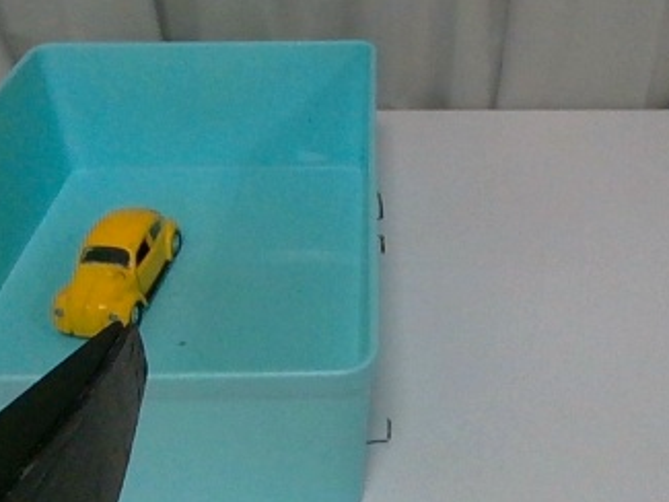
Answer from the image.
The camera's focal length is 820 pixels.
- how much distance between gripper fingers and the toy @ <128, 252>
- 39.0cm
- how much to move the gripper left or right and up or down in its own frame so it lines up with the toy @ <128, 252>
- left 15.2cm, then down 20.6cm
